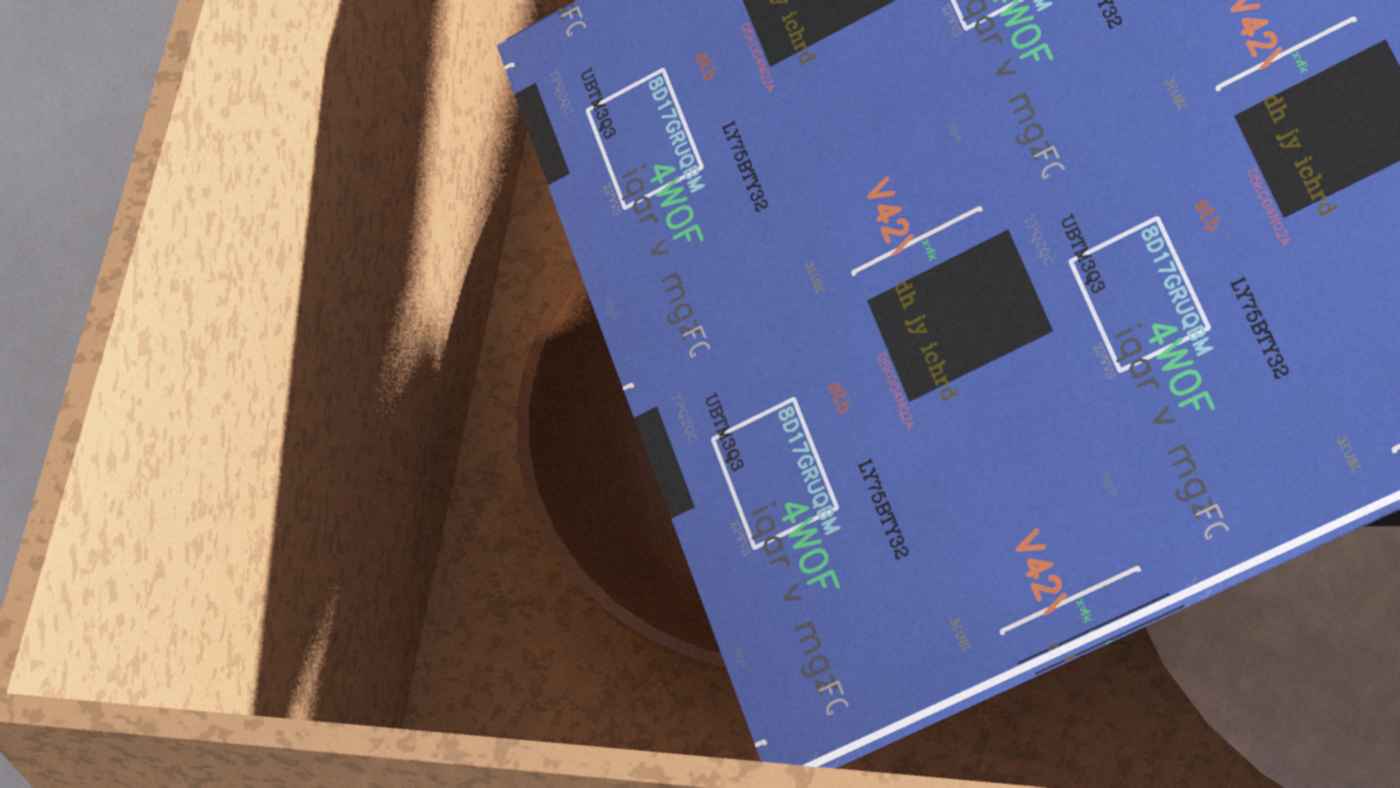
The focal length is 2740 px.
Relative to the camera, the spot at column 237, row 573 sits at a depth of 54.6 cm.
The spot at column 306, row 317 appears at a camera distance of 57.7 cm.
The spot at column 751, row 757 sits 65.4 cm from the camera.
